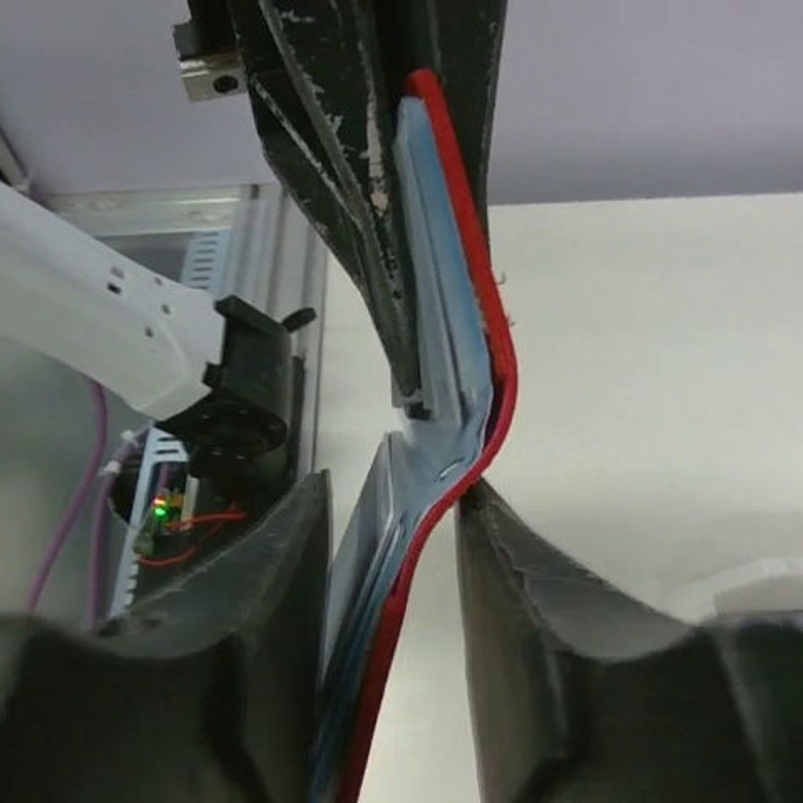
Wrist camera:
1. What about the red strap located at <422, 84>, within 4 centimeters of the jaw tips? (yes/no)
no
